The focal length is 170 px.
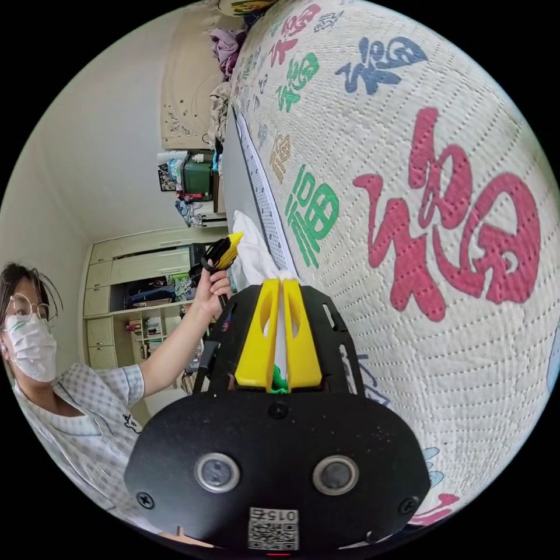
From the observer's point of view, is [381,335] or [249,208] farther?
[249,208]

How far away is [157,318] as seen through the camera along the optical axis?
7.322ft

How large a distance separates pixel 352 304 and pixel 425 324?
0.07 metres

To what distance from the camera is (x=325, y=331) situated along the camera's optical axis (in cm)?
7.9

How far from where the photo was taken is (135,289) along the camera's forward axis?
6.297 ft

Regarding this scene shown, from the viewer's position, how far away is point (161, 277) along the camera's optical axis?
2.12 meters

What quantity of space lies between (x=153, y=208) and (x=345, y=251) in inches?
113.15

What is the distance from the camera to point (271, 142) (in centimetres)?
22.3

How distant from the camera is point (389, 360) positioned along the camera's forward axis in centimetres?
10.5

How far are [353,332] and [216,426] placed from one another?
0.13 metres

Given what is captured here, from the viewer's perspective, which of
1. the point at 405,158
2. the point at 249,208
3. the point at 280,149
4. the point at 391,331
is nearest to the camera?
the point at 405,158

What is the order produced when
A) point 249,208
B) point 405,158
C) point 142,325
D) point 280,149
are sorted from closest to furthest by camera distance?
point 405,158 → point 280,149 → point 249,208 → point 142,325

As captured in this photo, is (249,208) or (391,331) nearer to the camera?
(391,331)

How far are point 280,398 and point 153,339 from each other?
10.057ft

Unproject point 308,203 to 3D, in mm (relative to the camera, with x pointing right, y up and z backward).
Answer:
(29, 94, -174)

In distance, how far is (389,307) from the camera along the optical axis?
0.340ft

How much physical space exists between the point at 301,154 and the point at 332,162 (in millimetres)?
62

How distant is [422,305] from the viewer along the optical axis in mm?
80

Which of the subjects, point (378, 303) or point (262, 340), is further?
point (378, 303)

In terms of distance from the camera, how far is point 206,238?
97.39 inches

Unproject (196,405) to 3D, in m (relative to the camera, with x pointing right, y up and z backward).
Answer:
(-0.029, -0.041, -0.043)

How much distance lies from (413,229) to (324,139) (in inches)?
4.80

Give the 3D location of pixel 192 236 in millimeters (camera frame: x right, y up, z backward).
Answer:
(-1482, 811, -2405)
